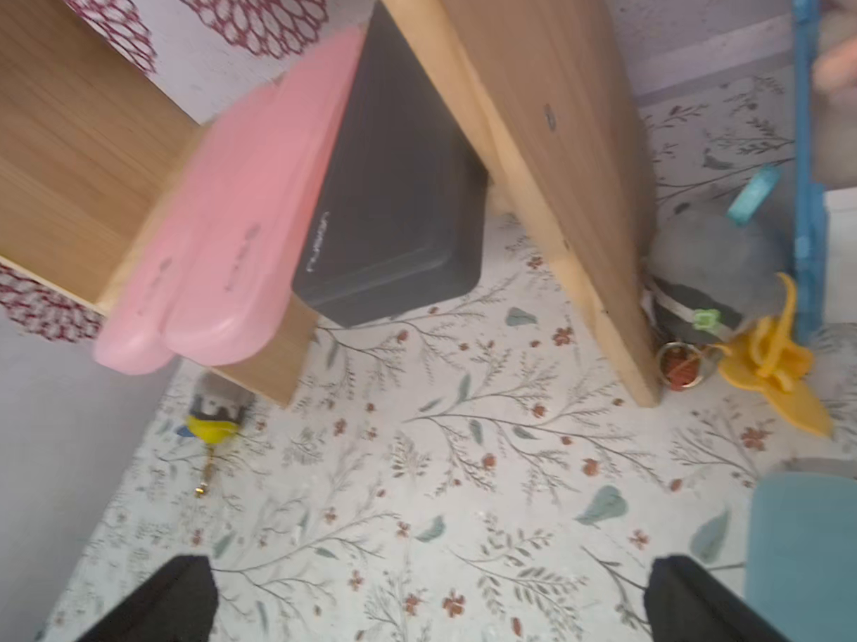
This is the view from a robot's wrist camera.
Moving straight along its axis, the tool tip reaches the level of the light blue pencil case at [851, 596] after 3.3 in.
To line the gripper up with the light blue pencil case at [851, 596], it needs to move 7.9 in to the right.
